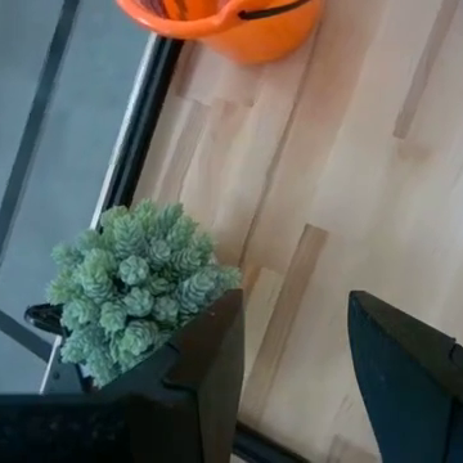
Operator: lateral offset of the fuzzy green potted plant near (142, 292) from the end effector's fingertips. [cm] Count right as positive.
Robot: -9.1
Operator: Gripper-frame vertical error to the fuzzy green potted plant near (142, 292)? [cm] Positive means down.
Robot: 7.9
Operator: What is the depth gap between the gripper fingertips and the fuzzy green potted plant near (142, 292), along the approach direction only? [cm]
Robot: 15.8
